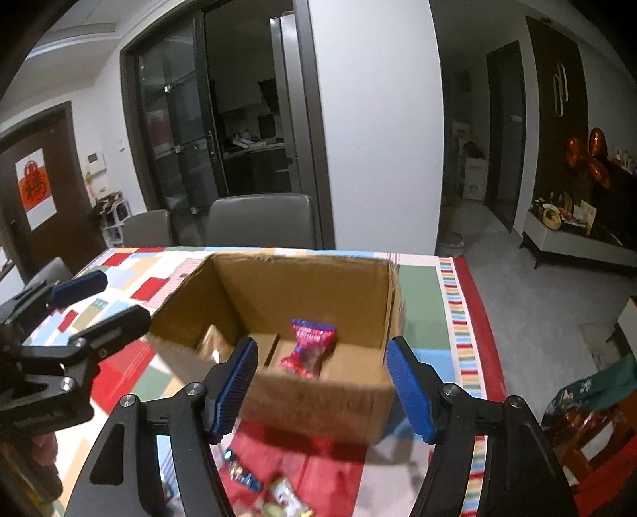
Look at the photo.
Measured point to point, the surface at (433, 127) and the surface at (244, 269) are 115 centimetres apart.
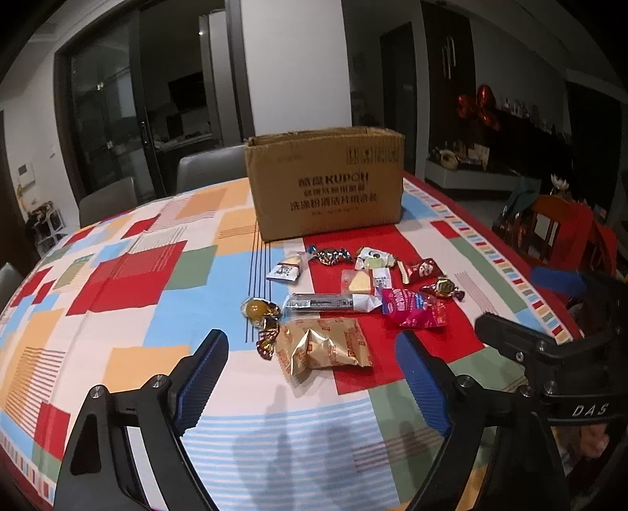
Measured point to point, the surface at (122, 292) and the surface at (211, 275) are 17 centimetres apart.
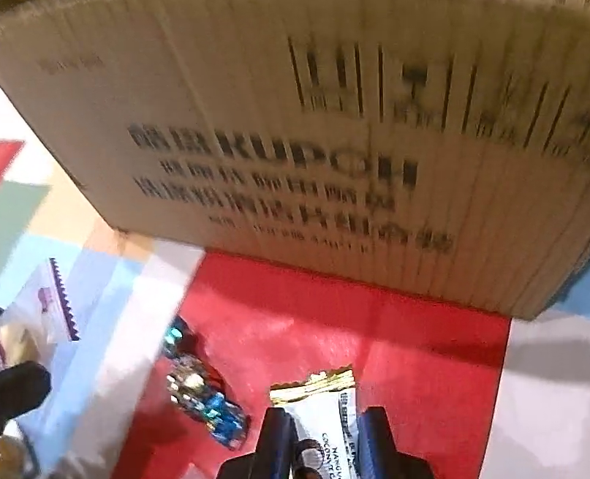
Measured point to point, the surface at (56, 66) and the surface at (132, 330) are 14 centimetres apart.
